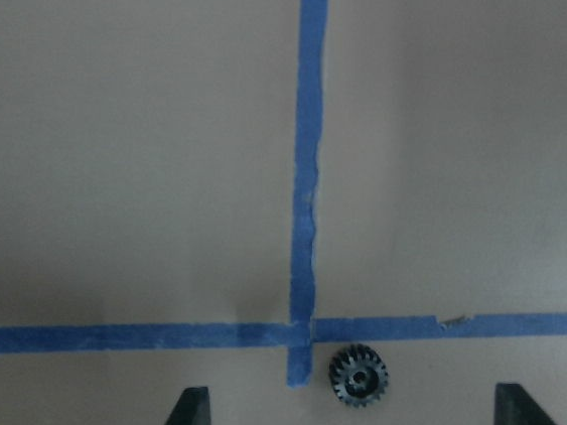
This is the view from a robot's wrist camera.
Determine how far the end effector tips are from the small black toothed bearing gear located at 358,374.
about 7 mm
